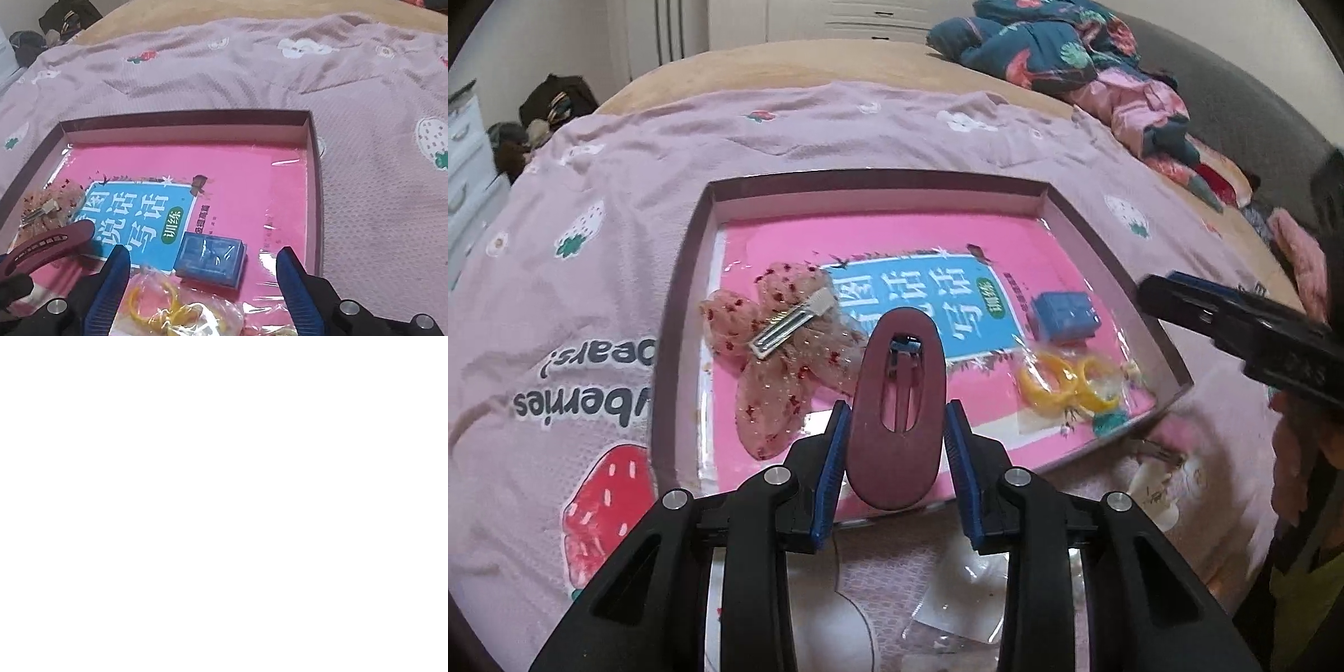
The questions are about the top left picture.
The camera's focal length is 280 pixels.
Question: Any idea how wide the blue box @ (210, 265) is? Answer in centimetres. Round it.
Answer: 4 cm

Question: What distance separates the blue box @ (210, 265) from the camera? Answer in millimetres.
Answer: 172 mm

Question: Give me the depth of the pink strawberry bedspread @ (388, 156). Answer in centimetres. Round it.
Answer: 21 cm

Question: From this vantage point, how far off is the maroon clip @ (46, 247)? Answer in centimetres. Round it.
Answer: 19 cm

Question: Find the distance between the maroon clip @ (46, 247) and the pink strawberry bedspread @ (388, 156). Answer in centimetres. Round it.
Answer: 30 cm

